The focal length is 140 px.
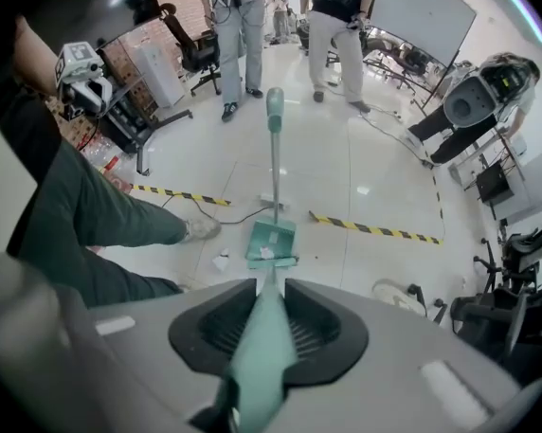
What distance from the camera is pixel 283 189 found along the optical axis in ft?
2.871

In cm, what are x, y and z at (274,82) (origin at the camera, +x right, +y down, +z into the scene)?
(4.0, -162.0, 134.4)

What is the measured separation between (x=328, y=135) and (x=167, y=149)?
1.424 metres

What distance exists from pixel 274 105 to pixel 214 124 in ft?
4.165

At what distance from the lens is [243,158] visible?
0.969m

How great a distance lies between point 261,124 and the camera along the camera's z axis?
1.079m

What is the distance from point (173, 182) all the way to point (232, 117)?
0.791 m

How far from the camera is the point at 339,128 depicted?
40.96 inches

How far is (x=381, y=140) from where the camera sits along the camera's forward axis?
0.996 metres

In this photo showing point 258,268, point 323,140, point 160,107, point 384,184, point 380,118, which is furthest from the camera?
point 160,107

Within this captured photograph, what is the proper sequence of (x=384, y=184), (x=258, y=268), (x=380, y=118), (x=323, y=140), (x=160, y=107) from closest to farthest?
(x=258, y=268)
(x=384, y=184)
(x=323, y=140)
(x=380, y=118)
(x=160, y=107)

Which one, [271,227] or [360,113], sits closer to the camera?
[271,227]

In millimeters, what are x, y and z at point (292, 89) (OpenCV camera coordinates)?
(241, -1428, 1274)

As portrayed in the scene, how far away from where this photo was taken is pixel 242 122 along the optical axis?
110.3 cm

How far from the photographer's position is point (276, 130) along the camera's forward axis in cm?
21.4

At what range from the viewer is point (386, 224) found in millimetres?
773

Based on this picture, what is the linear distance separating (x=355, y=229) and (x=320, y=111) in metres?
1.128

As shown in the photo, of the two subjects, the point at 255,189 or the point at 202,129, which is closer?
the point at 255,189

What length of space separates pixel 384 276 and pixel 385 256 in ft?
0.389

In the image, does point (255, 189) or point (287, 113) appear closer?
point (255, 189)

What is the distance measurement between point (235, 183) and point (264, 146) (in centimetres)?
36.9

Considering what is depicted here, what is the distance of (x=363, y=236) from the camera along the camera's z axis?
760 millimetres

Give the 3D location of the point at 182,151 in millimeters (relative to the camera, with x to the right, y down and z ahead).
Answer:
(-761, -556, 1043)
